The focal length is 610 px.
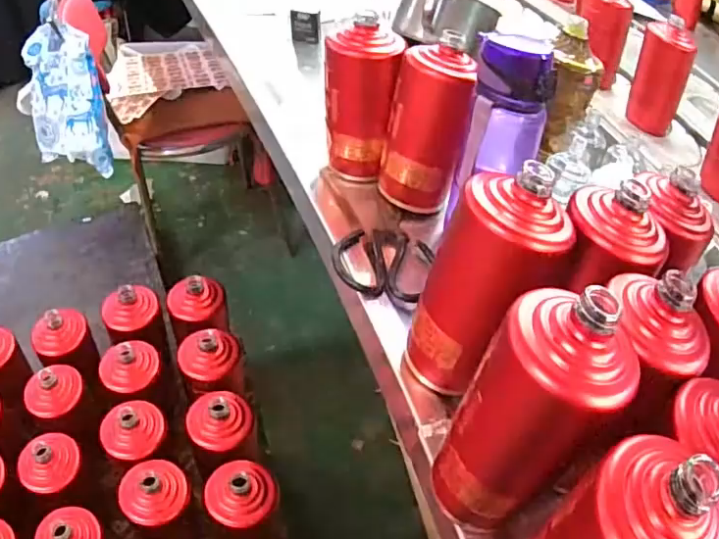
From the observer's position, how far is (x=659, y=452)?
270 millimetres

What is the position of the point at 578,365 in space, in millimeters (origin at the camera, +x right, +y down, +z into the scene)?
(117, 44, 304)

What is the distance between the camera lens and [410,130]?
23.71 inches

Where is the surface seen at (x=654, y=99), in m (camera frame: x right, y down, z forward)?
(0.459, -0.282, 0.829)

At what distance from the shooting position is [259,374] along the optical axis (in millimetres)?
1280

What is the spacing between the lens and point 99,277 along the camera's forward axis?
1.316 meters

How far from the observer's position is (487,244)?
1.335 feet

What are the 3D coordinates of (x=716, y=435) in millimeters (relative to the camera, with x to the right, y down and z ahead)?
(205, 75, 287)

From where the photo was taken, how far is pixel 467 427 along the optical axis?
357 millimetres

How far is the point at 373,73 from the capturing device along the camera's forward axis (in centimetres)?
61.2

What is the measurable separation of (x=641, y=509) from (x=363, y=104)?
0.501 meters

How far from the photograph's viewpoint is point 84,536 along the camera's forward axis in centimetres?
53.7

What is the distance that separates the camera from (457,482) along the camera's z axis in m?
0.382
